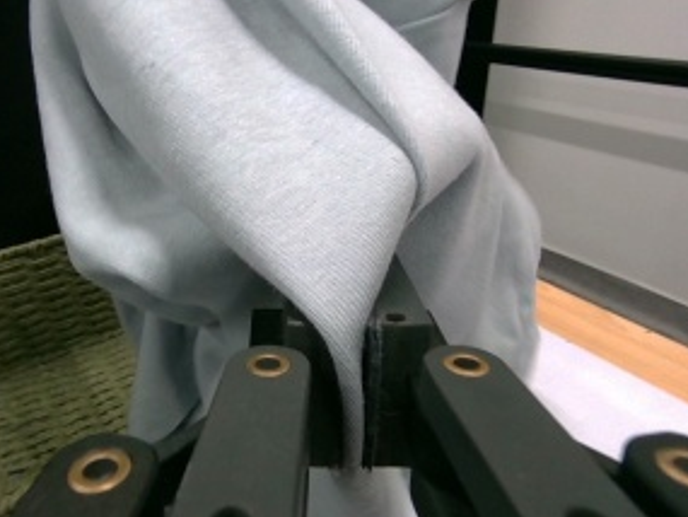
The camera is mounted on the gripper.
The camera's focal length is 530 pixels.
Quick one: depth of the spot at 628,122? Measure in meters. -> 1.385 meters
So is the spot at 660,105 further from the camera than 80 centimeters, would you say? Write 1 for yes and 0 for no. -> 1
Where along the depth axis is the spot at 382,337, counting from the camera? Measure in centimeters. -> 8.0 centimeters
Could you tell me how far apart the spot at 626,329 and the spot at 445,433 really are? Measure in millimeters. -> 514 millimeters
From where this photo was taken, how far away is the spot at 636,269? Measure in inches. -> 59.3 inches
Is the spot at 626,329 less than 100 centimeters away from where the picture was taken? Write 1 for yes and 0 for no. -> 1
